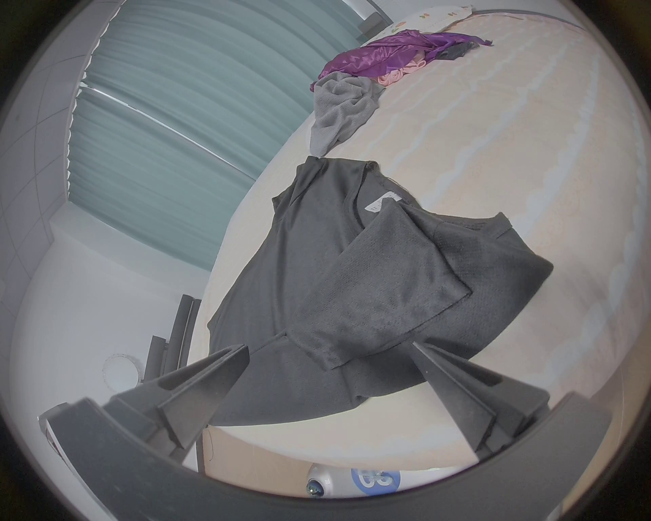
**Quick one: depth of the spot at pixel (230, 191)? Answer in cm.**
It's 159.0 centimetres away.

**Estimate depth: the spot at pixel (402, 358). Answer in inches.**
Maybe 3.8 inches.

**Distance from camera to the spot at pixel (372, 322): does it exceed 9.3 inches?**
No

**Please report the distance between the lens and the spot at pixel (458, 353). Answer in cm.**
Approximately 7.9 centimetres.

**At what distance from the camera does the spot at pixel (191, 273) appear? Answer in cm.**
Looks like 214.6 centimetres.

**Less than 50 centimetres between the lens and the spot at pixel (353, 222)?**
Yes

